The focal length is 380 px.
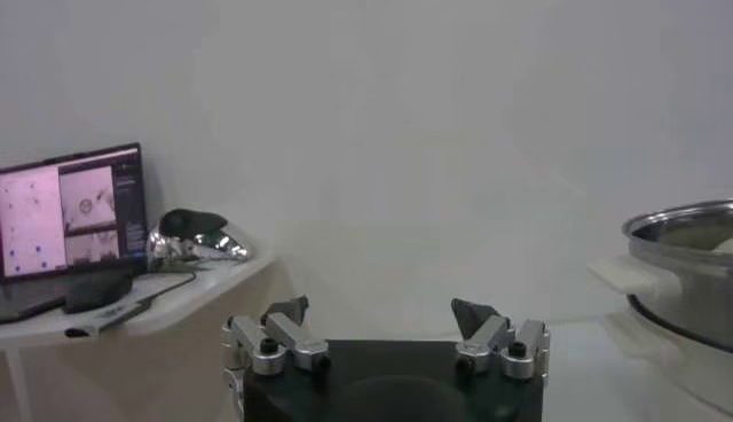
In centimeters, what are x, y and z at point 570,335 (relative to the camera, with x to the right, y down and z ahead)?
(33.6, 20.3, 62.0)

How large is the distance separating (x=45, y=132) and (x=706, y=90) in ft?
4.236

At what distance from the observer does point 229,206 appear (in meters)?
0.774

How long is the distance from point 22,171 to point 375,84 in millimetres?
799

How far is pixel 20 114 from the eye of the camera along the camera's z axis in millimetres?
843

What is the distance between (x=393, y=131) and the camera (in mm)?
698

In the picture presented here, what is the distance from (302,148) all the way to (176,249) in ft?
0.997

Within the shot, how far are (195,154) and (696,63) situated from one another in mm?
911

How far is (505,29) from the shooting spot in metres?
0.649

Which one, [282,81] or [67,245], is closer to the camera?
[282,81]

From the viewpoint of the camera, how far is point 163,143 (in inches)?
30.96

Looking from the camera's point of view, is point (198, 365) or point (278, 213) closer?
point (278, 213)

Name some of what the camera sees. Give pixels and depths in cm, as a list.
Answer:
- lit monitor (72, 211): 79.5 cm

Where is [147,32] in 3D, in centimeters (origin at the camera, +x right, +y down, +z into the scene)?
(-45.6, -37.0, 76.8)

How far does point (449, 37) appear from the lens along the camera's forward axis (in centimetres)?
66.6

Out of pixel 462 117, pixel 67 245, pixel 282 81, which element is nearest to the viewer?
pixel 462 117

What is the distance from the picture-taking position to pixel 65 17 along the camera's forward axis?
797mm

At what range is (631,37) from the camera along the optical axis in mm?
615
